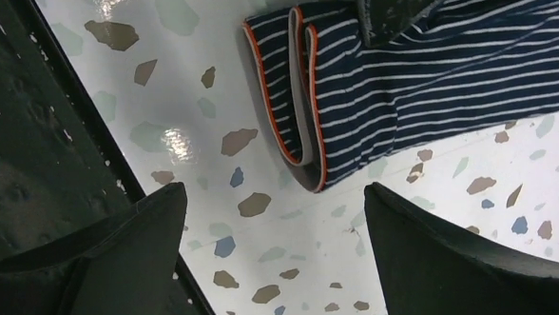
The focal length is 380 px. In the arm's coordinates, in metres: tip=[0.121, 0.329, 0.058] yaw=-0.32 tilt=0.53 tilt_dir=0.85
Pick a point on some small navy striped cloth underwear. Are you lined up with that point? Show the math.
Small navy striped cloth underwear: pixel (483, 60)
Going straight down, the gripper lands at: (252, 144)
Gap right in the picture ≈ 0.114 m
Gap up in the picture ≈ 0.042 m
Picture right, in the arm's axes = (cos(yaw), sin(yaw)) = (cos(-0.32), sin(-0.32)) = (0.949, -0.315)
Picture up, in the arm's axes = (-sin(yaw), cos(yaw)) = (0.315, 0.949)
Move = gap right · picture right + gap up · picture up = 0.114 · (0.949, -0.315) + 0.042 · (0.315, 0.949) = (0.121, 0.004) m
Goal = tip + move = (0.121, 0.329) + (0.121, 0.004) = (0.242, 0.333) m
Length of the move = √(0.121² + 0.004²) = 0.121 m
Lined up (within 0.02 m)? 0.121 ≥ 0.02, so no
